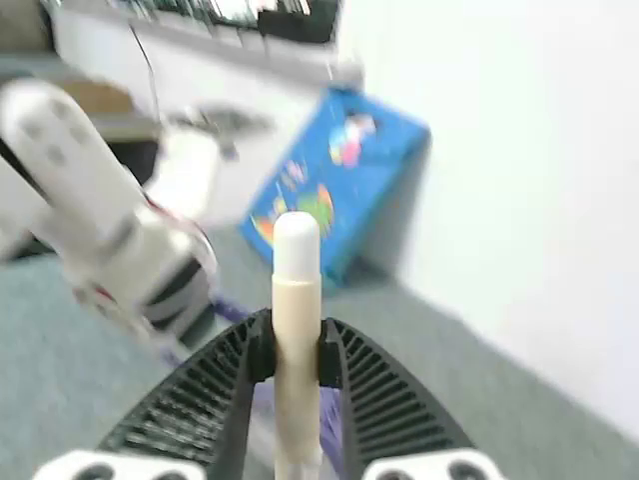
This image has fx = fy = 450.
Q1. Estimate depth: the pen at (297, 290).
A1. 12.3 cm.

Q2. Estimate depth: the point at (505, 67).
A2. 48.3 cm.

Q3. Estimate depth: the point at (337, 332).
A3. 12.4 cm.

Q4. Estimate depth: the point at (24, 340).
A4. 46.3 cm.

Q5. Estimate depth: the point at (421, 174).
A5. 59.2 cm.

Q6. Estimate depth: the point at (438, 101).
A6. 55.2 cm.

